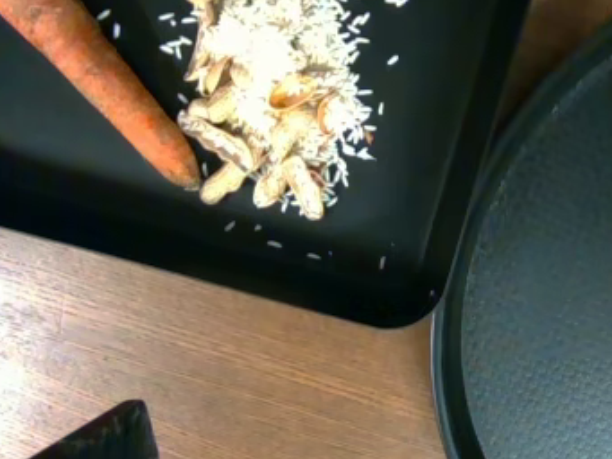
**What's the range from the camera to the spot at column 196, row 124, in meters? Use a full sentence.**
Along the camera's viewing axis, the spot at column 196, row 124 is 0.278 m out.

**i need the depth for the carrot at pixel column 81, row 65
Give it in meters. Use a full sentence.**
The carrot at pixel column 81, row 65 lies at roughly 0.263 m from the camera.

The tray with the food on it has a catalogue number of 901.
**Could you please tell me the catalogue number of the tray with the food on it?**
It is 901.

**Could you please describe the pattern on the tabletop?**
The tabletop has a streaky wood-grain pattern.

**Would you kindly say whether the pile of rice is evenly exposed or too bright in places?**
Part of the rice pile is overexposed and looks washed out to white.

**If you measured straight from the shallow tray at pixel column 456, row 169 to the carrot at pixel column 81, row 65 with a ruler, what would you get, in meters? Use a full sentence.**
A straight line from the shallow tray at pixel column 456, row 169 to the carrot at pixel column 81, row 65 would be 0.167 m long.

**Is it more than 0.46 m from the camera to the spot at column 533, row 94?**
No.

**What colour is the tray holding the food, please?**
The tray holding the food is black.

